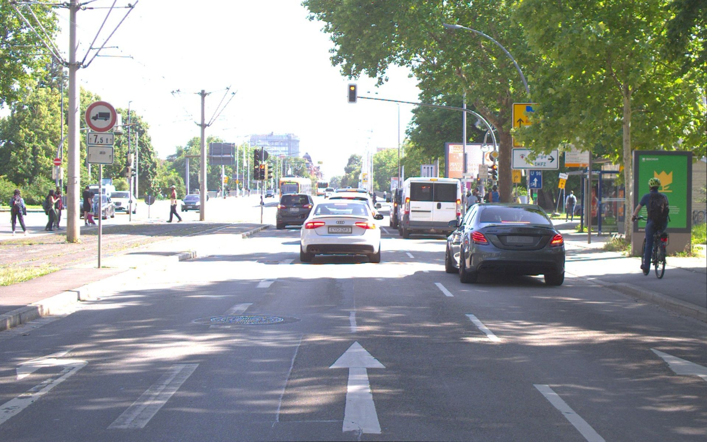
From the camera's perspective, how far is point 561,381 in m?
10.4

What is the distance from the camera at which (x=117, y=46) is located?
36.9 metres

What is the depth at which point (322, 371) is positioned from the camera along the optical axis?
10.8m

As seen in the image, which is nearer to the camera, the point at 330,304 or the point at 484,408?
the point at 484,408

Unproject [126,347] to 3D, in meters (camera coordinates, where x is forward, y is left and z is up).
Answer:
(12.63, 2.25, -1.30)

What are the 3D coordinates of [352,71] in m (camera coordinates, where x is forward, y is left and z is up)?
(60.68, -0.08, 6.92)

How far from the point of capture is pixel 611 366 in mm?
11479

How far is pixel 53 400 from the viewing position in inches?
373

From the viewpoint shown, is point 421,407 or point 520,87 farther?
point 520,87

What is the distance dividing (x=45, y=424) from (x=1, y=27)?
53.1 meters

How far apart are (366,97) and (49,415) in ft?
192

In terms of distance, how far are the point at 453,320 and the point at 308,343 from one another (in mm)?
2961

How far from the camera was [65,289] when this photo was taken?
18.6 metres

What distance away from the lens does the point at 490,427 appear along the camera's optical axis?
8.38 meters

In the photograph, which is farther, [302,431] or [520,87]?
[520,87]

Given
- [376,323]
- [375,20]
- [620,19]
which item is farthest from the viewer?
[375,20]

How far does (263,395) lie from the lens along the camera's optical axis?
378 inches

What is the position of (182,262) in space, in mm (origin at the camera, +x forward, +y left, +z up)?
(28120, 3765, -1014)

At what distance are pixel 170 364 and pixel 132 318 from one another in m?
4.35

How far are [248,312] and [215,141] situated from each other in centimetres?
5536

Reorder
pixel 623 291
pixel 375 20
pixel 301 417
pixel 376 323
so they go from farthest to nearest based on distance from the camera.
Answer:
pixel 375 20
pixel 623 291
pixel 376 323
pixel 301 417

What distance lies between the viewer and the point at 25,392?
32.3 feet

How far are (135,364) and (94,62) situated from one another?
2723 cm
